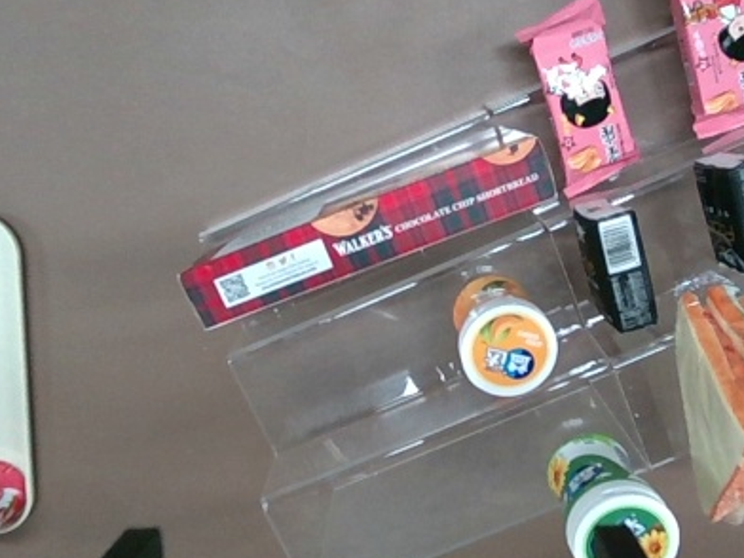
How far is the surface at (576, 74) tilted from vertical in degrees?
89
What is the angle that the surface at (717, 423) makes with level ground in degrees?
90
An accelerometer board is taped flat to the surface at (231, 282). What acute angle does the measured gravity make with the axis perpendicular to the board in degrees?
2
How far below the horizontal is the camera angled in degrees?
78
